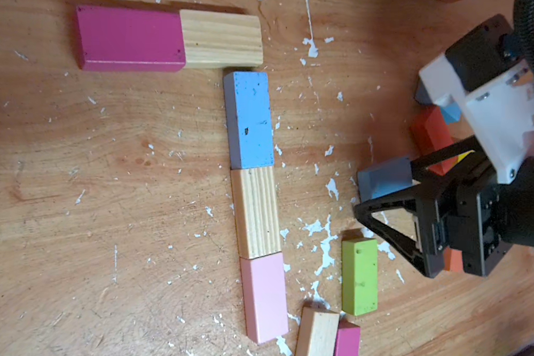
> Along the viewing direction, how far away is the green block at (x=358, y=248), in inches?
Close to 12.1 in.
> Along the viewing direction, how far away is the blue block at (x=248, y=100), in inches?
Close to 9.6 in.
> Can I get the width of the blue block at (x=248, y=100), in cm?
Around 3.1 cm, I'd say.
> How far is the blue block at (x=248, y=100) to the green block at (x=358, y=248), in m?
It comes to 0.153 m.
